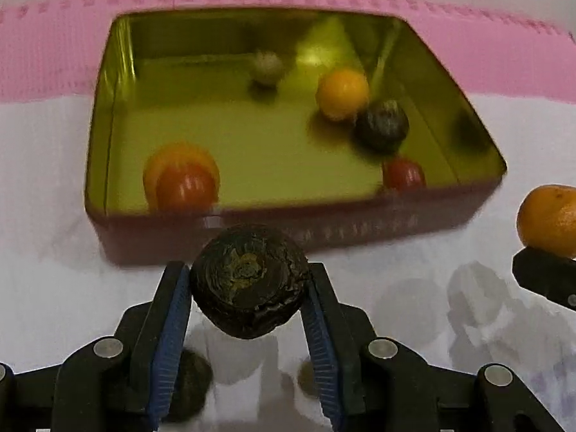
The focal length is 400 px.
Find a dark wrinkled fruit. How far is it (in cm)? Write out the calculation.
Location: (250, 278)
Endpoints: (209, 320), (290, 239)
Span in pixels = sqrt((290 - 209)^2 + (320 - 239)^2) = 115 px
Real span ≈ 3.3 cm
Distance = focal length * real span / span in pixels = 400 * 3.3 / 115 = 11.5 cm
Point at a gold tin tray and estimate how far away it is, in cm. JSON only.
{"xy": [175, 71], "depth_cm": 29.9}
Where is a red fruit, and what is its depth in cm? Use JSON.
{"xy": [400, 173], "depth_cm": 22.4}
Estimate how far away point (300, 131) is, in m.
0.271
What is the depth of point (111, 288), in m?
0.190
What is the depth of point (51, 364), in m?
0.160
